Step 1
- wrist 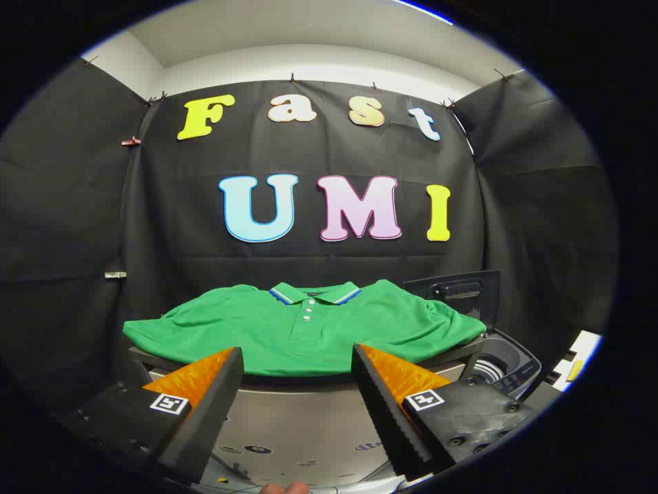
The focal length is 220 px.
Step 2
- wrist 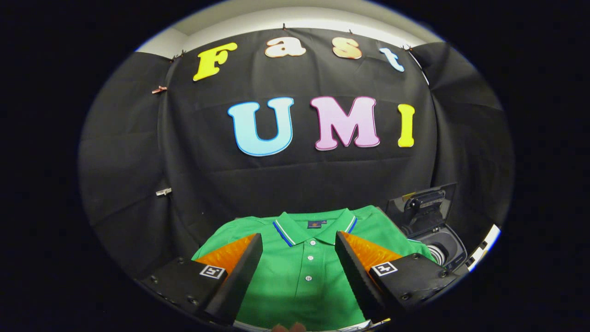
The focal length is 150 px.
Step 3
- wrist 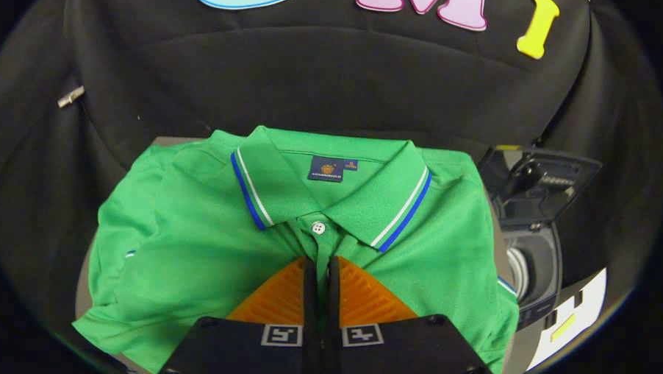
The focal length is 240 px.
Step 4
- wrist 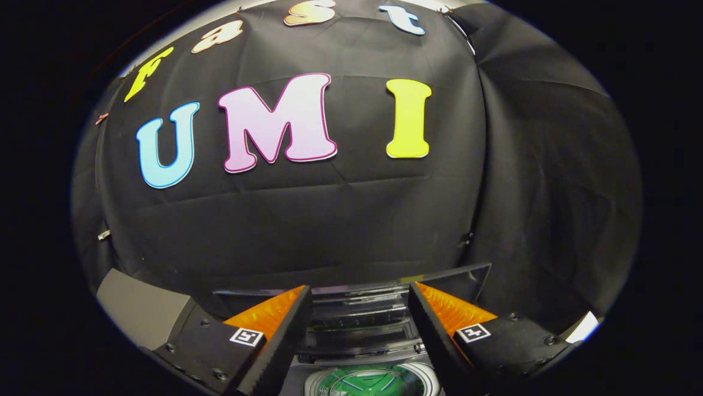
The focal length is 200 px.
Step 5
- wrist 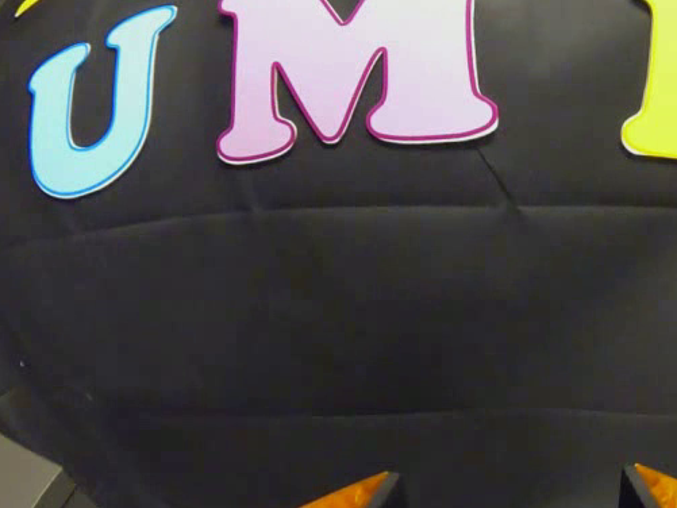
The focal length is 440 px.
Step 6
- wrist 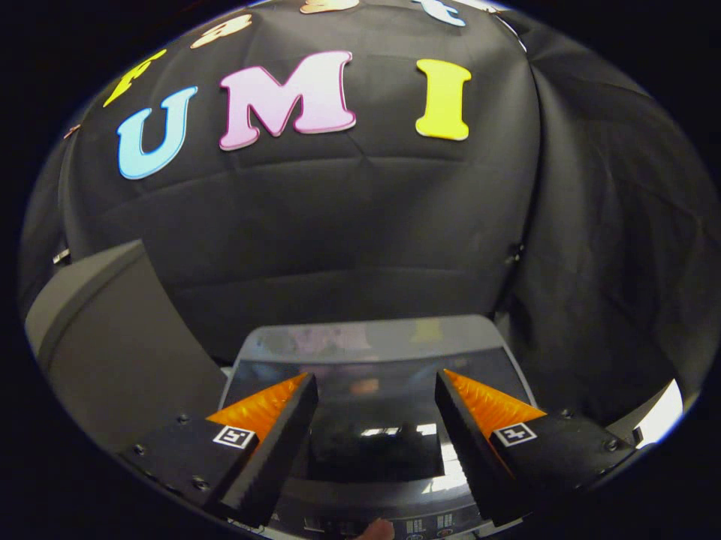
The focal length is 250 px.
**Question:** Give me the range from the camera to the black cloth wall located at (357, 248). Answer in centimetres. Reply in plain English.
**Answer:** It's roughly 68.5 centimeters from the lens.

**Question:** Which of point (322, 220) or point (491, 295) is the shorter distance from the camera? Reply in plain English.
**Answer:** Pretty sure it's point (322, 220).

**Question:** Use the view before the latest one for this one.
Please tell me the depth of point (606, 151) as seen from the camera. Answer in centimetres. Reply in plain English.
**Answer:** Approximately 45.5 centimeters.

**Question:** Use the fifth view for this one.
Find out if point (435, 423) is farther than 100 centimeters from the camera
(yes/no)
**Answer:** no

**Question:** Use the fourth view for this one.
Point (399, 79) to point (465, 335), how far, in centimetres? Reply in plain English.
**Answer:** Best guess: 71.9 centimeters.

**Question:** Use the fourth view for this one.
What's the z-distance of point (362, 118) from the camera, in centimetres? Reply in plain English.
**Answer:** Roughly 56.0 centimeters from the viewpoint.

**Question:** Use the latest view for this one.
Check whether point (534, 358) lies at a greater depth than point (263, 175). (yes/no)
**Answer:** yes

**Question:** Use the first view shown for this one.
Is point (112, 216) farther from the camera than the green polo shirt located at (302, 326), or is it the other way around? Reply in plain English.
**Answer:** I'd go with point (112, 216).

